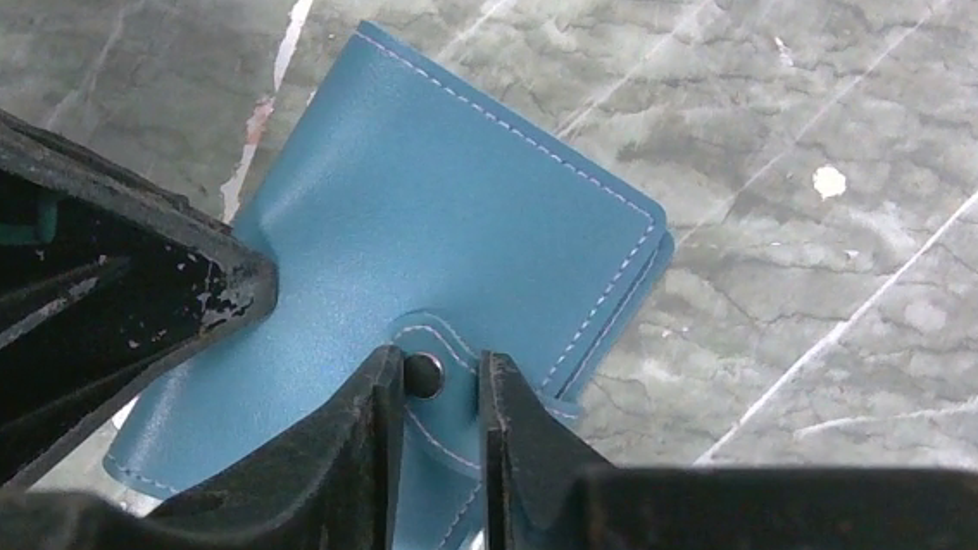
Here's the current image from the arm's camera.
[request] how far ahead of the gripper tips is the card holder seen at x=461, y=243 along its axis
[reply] 20 millimetres
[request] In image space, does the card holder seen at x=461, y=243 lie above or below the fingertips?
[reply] Above
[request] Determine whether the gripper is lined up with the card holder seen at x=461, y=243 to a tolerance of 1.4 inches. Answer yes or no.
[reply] Yes
